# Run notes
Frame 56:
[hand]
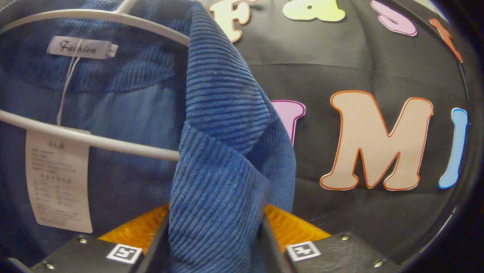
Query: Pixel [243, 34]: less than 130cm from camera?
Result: yes
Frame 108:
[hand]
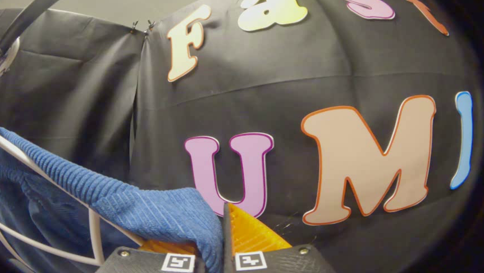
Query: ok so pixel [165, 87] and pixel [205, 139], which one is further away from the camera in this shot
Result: It would be pixel [165, 87].
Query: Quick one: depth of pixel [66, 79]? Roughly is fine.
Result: Its depth is about 41cm.
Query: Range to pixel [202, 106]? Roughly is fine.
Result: Roughly 54cm.
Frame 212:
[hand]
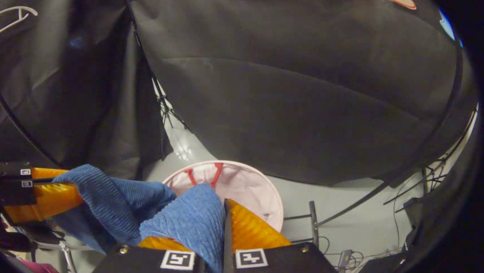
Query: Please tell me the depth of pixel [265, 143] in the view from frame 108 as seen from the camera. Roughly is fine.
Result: Estimated at 42cm.
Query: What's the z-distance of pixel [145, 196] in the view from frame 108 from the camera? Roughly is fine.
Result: Close to 11cm.
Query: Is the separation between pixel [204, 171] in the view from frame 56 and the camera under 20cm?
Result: yes
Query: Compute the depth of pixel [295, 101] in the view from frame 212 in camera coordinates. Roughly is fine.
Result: Close to 54cm.
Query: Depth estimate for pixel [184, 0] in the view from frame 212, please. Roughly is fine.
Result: Its depth is about 42cm.
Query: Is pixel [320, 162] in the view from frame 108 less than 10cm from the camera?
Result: no
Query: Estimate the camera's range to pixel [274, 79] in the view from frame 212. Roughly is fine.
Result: Close to 52cm.
